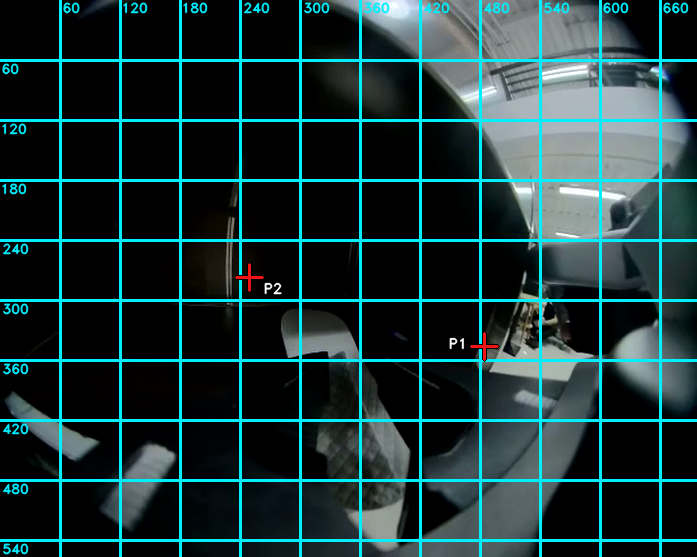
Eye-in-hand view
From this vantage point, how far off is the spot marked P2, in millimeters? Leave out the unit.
393
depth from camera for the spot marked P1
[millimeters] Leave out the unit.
197
